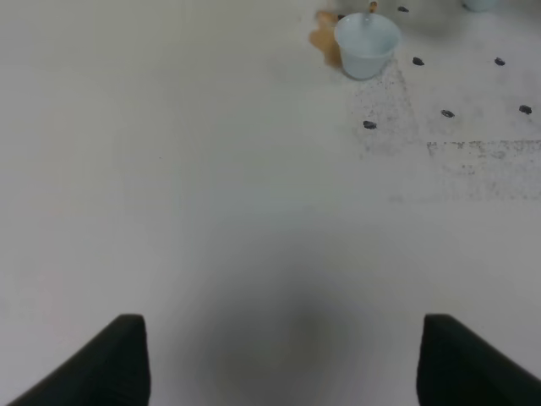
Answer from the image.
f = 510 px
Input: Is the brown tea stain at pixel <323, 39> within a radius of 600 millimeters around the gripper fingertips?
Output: yes
